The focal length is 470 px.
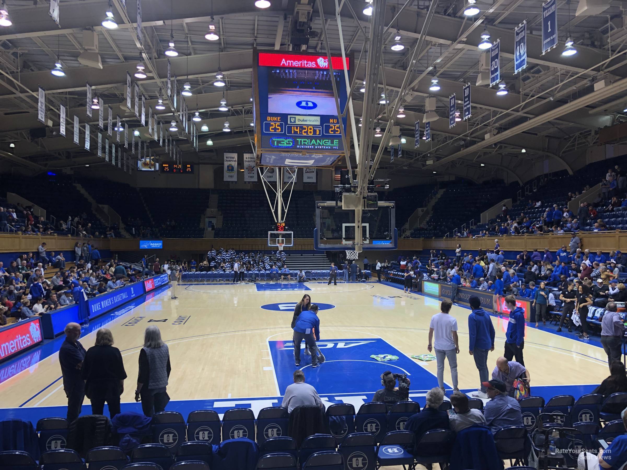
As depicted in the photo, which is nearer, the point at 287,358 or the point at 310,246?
the point at 287,358

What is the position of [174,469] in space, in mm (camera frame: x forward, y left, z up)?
(3699, 1099, -1860)

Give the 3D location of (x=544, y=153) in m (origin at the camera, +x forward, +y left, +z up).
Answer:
(31.06, -15.36, 5.41)

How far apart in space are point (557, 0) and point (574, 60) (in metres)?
3.22

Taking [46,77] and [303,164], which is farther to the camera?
[46,77]

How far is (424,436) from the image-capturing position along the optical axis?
4.55 metres

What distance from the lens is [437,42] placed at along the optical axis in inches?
620

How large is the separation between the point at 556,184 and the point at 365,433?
3045 cm

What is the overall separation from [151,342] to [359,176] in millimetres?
6097

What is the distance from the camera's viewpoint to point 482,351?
24.9 ft

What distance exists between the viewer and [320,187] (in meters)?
45.7

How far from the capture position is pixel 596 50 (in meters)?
16.6

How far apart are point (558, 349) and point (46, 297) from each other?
15433mm

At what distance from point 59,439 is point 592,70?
65.7 feet

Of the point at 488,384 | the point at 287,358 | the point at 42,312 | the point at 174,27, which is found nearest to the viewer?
the point at 488,384

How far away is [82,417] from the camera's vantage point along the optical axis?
4688 millimetres

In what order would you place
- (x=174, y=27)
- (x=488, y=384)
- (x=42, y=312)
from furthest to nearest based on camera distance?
1. (x=174, y=27)
2. (x=42, y=312)
3. (x=488, y=384)

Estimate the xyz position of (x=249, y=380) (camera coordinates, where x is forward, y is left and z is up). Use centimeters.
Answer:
(902, 124, -281)

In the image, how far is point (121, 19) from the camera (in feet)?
46.4

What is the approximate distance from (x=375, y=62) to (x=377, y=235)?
6.52 m

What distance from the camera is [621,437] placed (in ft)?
12.3

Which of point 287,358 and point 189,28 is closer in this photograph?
point 287,358

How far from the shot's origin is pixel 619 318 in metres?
8.56
